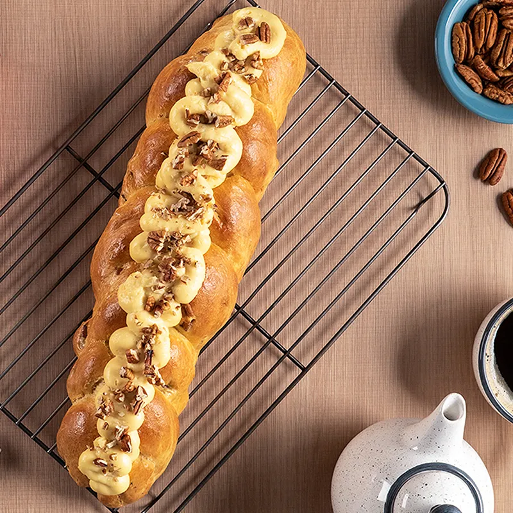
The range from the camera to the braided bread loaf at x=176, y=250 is 69.8 centimetres.
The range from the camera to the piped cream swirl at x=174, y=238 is 69.6 centimetres.
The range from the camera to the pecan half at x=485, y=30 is 81.7 centimetres.
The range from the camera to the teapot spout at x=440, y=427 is 70.6 centimetres.
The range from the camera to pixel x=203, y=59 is 74.3 centimetres.
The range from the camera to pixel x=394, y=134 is 83.2 centimetres.
